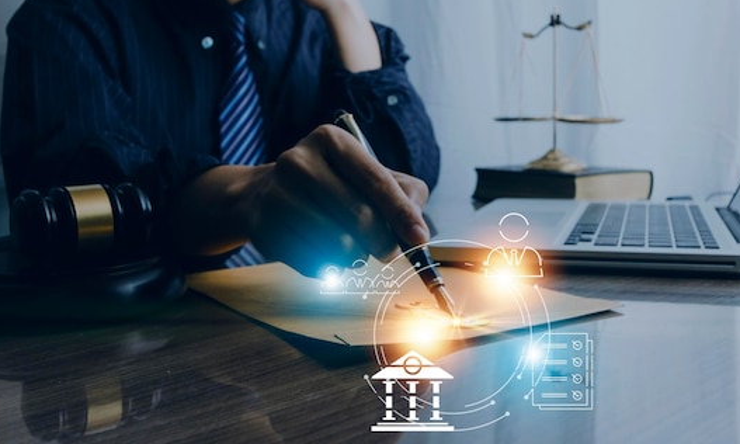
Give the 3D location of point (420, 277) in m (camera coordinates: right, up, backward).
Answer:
(0.03, -0.03, -0.41)

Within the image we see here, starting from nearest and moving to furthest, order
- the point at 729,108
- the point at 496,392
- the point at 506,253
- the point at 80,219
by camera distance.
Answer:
the point at 496,392
the point at 80,219
the point at 506,253
the point at 729,108

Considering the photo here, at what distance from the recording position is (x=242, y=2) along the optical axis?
84 cm

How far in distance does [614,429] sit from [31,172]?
20.9 inches

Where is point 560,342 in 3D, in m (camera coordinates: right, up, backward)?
(0.09, -0.05, -0.36)

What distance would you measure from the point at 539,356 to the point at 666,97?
83cm

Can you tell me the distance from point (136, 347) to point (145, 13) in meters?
0.54

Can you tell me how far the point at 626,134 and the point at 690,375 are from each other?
0.83 meters

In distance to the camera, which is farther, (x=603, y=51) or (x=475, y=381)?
(x=603, y=51)

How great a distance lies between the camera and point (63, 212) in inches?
16.1

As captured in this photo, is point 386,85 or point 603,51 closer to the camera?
point 386,85

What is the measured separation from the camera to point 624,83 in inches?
42.5

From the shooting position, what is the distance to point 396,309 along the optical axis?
0.40m

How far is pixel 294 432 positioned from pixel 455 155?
92cm

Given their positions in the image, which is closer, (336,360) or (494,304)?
(336,360)

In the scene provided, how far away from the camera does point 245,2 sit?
0.85 meters

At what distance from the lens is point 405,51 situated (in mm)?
1135

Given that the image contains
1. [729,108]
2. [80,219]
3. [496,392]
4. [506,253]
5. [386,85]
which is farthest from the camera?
[729,108]

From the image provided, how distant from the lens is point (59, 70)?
70 cm

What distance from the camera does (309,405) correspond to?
291 mm

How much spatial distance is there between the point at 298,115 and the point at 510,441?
0.69 meters

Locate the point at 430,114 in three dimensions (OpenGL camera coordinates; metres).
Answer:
(0.09, 0.15, -1.15)

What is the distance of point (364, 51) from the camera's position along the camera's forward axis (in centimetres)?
87
